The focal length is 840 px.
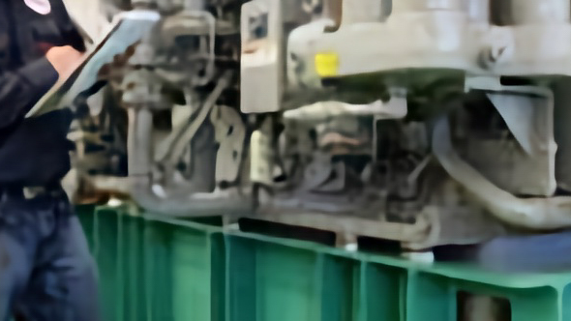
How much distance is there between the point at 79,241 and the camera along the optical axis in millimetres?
1282

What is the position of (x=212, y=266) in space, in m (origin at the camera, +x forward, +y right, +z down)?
(2.01, -0.17, 0.25)

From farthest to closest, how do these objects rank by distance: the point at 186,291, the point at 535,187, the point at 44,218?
the point at 186,291 → the point at 535,187 → the point at 44,218

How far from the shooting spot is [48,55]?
1.10m

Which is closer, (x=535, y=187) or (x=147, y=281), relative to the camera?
(x=535, y=187)

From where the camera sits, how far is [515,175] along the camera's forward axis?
1.49 metres

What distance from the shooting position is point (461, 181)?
1.50 m

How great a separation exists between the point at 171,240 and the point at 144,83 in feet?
2.12

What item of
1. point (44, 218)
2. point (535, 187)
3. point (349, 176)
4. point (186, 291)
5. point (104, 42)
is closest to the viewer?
point (104, 42)

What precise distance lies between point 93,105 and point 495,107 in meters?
0.65

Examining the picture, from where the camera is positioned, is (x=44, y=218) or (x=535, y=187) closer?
(x=44, y=218)

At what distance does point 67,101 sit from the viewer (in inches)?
44.6

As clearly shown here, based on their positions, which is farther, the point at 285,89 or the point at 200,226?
the point at 200,226

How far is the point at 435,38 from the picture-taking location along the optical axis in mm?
1240

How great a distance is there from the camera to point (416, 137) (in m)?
1.58

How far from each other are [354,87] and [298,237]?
0.54m

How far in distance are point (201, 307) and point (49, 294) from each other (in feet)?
2.86

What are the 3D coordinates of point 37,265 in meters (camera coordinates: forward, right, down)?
(1.25, -0.37, 0.16)

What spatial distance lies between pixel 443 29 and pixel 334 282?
0.63 m

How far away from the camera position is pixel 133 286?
2.32 meters

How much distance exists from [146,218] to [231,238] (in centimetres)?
42

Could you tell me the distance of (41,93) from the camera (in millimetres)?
1093

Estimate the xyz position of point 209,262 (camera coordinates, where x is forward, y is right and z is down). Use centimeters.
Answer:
(201, -18, 24)
